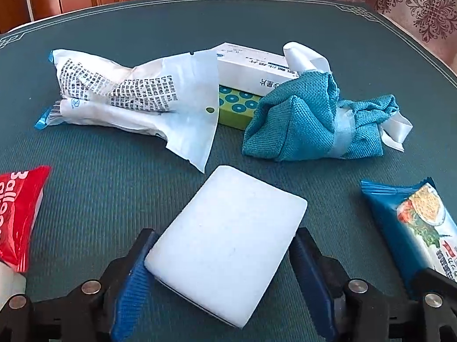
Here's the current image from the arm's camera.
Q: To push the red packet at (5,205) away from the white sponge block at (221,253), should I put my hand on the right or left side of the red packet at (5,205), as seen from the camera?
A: right
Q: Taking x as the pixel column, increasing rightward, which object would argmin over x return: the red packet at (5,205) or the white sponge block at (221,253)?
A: the red packet
